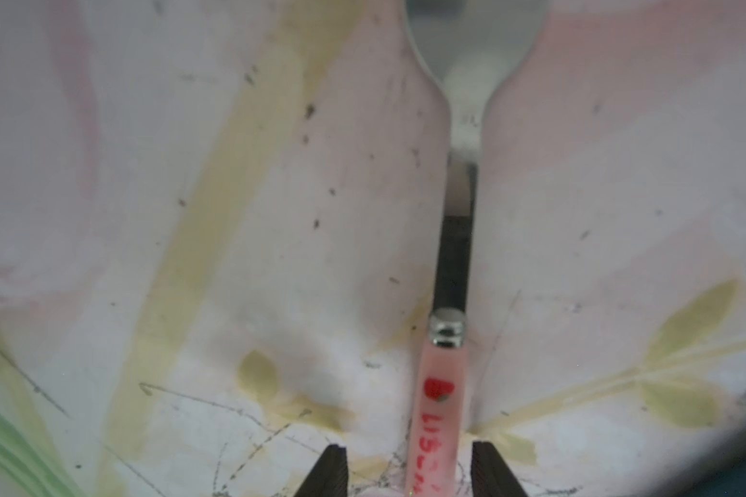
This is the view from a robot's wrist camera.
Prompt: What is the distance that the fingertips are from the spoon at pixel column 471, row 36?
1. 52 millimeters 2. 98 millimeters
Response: 2

